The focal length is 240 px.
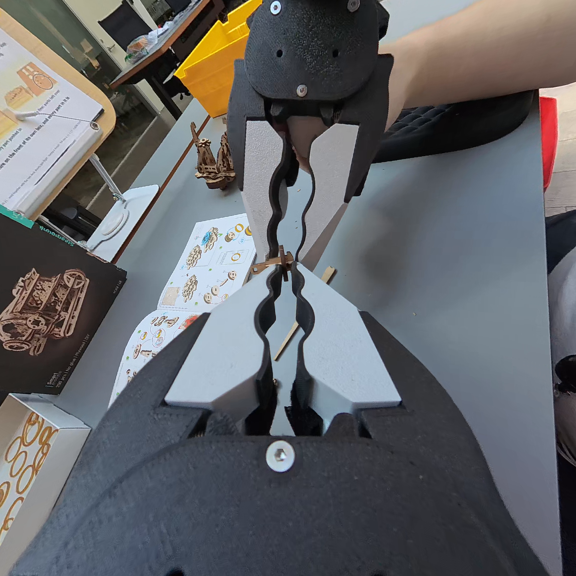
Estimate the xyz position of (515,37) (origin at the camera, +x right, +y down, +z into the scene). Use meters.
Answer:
(0.174, -0.192, 0.185)

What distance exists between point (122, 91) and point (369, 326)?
5.68 metres

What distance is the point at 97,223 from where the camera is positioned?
1.74m

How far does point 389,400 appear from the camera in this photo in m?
0.06

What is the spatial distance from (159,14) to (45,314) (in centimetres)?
629.9

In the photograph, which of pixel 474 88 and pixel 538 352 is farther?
pixel 474 88

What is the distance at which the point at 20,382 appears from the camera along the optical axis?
1.003 feet

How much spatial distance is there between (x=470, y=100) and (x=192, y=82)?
1.758 feet

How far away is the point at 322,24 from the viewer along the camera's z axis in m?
0.12

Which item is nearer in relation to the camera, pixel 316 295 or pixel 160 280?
pixel 316 295

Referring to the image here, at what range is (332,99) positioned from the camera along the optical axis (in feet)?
0.43

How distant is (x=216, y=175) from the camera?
1.249 ft

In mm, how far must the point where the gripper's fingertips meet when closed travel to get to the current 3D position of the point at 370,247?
117

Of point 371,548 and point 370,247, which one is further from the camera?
point 370,247

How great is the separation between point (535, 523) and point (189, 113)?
0.93m

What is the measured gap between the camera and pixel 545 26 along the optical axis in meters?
0.18

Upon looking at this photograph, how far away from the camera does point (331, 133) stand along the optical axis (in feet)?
0.45

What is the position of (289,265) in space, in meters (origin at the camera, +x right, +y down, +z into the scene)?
(0.001, -0.014, 0.149)

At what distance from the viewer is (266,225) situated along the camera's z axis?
0.514 feet

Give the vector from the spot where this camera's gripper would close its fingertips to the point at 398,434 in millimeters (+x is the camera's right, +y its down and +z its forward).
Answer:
(27, 49, -95)

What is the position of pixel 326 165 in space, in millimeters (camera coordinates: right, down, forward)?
(22, -71, 141)

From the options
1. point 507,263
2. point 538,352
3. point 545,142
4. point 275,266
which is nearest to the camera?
point 275,266

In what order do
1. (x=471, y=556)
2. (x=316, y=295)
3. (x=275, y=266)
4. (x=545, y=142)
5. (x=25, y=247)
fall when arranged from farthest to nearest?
(x=545, y=142) > (x=25, y=247) > (x=275, y=266) > (x=316, y=295) > (x=471, y=556)

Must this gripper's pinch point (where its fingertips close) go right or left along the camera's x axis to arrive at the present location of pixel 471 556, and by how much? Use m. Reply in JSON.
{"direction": "right", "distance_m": 0.030}

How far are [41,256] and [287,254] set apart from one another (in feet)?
1.18

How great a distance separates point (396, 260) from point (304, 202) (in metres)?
0.14

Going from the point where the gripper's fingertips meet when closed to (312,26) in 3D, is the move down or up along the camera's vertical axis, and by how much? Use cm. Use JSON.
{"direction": "up", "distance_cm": 12.1}
